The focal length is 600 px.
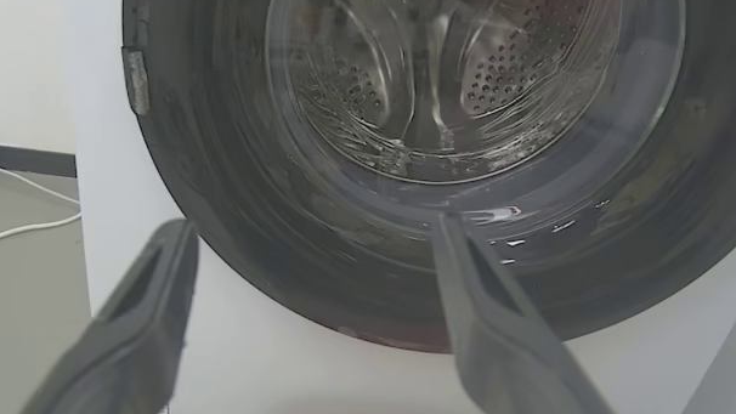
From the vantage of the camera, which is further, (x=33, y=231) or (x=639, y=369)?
(x=33, y=231)

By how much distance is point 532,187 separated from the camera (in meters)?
0.527

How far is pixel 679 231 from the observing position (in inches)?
18.44

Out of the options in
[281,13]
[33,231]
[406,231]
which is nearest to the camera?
[281,13]

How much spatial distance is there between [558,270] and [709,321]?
0.187 meters

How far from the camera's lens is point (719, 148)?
1.446 ft

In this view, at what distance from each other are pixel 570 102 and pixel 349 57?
189mm

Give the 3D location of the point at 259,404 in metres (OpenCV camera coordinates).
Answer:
(-0.116, 0.209, 0.629)

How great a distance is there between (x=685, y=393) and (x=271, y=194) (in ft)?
1.534

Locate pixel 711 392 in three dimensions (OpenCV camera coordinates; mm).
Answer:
(499, 271, 884)

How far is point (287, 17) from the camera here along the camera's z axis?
0.451 m

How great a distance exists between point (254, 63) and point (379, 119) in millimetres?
124

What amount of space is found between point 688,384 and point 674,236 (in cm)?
22.2

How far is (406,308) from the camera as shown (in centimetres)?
50.8

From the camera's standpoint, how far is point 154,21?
401mm

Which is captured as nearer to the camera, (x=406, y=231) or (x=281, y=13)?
(x=281, y=13)

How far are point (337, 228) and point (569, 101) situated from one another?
22.2 cm

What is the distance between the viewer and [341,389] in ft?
2.013

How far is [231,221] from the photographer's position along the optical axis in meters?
0.477

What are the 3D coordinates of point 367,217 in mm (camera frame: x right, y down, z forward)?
(-2, 9, 509)

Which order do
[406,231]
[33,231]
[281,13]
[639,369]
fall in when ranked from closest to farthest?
[281,13]
[406,231]
[639,369]
[33,231]

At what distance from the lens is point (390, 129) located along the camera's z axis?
1.717ft

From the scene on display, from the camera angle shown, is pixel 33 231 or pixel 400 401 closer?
pixel 400 401
